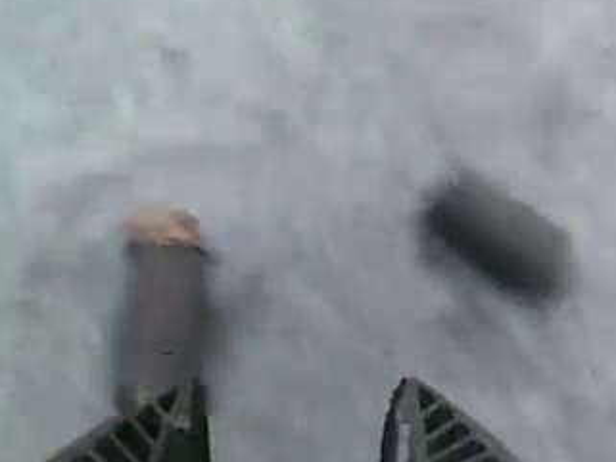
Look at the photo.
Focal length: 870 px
I'm checking: the spot at (567,349) further than 40cm from the camera? Write 1 for yes and 0 for no.
Answer:
0
what is distance between the spot at (478,62) and the sleeve at (160,317)
I need it in cm. Just the number.
Answer:
12
In this picture, how far from the camera is the sleeve at (160,317)? I need it in cm. Just the number.
Answer:
18
Guess how far the spot at (490,35) is from the lens. I need it in cm. Just the number.
Answer:
25
In this image, which is closer: the spot at (68,395) or the spot at (187,10)?
Answer:
spot at (68,395)
Give the 3D distance separating the spot at (68,395) and the spot at (187,10). I need it in cm. Just the number.
Answer:
11
